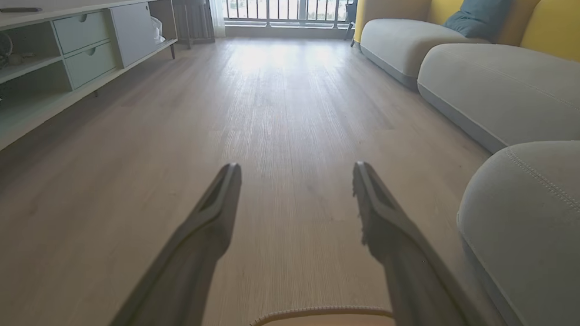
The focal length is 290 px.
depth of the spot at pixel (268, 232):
81.7 cm.
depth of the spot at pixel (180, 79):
191.4 cm.
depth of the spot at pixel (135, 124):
135.1 cm.
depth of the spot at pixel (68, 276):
71.3 cm.
